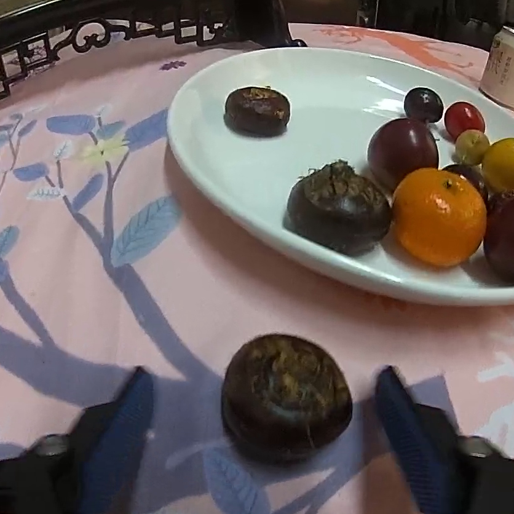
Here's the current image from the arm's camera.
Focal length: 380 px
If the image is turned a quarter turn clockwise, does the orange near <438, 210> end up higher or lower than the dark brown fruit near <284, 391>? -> lower
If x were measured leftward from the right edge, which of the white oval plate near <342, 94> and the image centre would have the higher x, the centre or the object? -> the centre
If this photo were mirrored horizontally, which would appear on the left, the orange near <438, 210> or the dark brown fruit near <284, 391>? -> the orange
